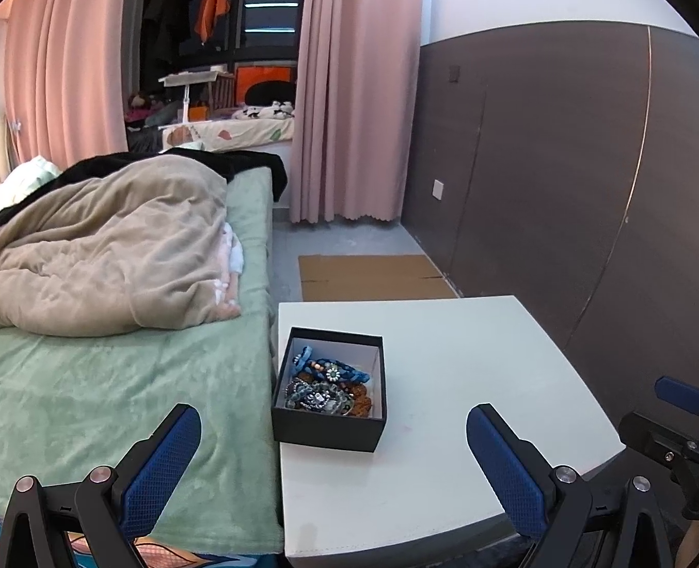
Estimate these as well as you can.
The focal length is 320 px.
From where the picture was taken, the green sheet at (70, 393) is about 27 cm away.
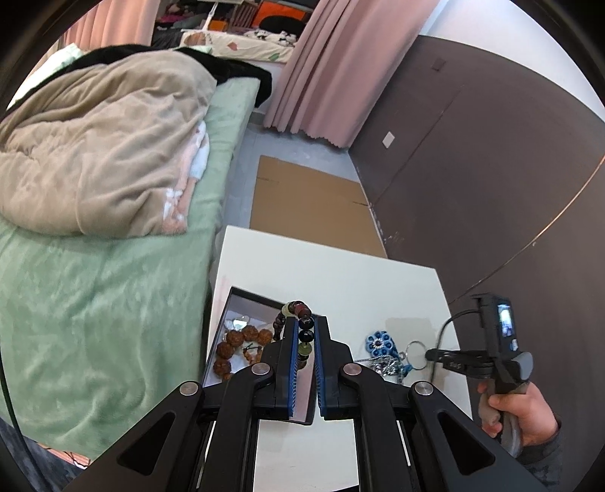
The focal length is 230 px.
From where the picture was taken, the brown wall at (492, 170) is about 59 cm away.
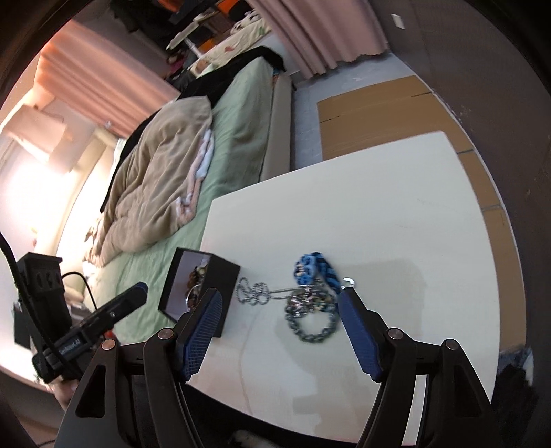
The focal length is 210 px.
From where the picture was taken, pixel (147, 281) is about 48 cm away.
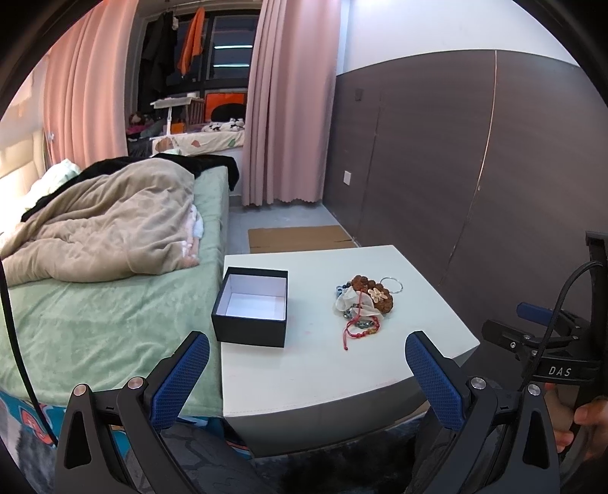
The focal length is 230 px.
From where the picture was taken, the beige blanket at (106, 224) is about 47 cm away.
